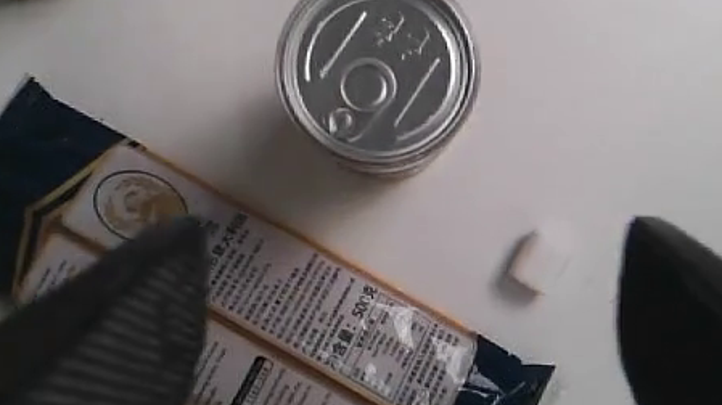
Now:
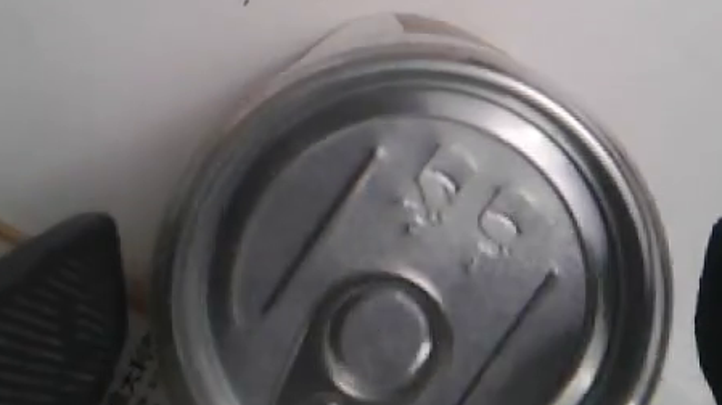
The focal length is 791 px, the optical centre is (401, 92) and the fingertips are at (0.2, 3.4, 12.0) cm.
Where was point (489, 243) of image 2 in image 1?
[411, 49]
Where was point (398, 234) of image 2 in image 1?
[373, 45]
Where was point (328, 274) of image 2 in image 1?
[345, 60]
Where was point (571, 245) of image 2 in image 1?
[444, 50]
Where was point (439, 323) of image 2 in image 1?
[390, 81]
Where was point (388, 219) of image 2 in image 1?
[369, 39]
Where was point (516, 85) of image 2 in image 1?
out of view
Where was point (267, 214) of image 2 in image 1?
[321, 35]
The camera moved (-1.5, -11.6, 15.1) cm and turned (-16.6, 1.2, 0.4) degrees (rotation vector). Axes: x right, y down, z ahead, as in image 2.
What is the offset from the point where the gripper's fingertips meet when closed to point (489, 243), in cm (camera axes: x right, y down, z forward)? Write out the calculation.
Match in image 1: (411, 49)
Lens distortion: small
Corrected for the turn = (411, 49) rotated by (16.6, -1.2, -0.4) degrees = (393, -191)
Shift in y = -191 - 243 = -434 px
Pixels from centre = -191 - 92 = -283 px
Depth = (focal length * move down - pixels from centre * move ahead) / shift = (791 * (-11.6) - (-283) * 15.1) / (-434) = (-9175.6 - (-4273.3)) / (-434) = -4902.3 / (-434) = 11.3 cm
Right of the camera = (x - centre x) * depth / focal length = (489 - 401) * 11.3 / 791 = 1.3 cm
Down from the camera = (y - centre y) * depth / focal length = (243 - 92) * 11.3 / 791 = 2.2 cm
From the fingertips = (right, down, depth) - fingertips = (1.3, 2.2, 11.3) - (0.2, 3.4, 12.0) = (1.1, -1.2, -0.7) cm
If I closed now, would that point be between the fingertips? maybe
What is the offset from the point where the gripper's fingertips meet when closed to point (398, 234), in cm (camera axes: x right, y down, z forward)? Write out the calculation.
Match in image 1: (373, 45)
Lens distortion: small
Corrected for the turn = (373, 45) rotated by (16.6, -1.2, -0.4) degrees = (353, -196)
Shift in y = -196 - 234 = -430 px
Pixels from centre = -196 - 92 = -288 px
Depth = (focal length * move down - pixels from centre * move ahead) / shift = (791 * (-11.6) - (-288) * 15.1) / (-430) = (-9175.6 - (-4348.8)) / (-430) = -4826.8 / (-430) = 11.2 cm
Right of the camera = (x - centre x) * depth / focal length = (398 - 401) * 11.2 / 791 = 0.0 cm
Down from the camera = (y - centre y) * depth / focal length = (234 - 92) * 11.2 / 791 = 2.0 cm
From the fingertips = (right, down, depth) - fingertips = (0.0, 2.0, 11.2) - (0.2, 3.4, 12.0) = (-0.2, -1.4, -0.8) cm
If I closed now, would that point be between the fingertips? maybe
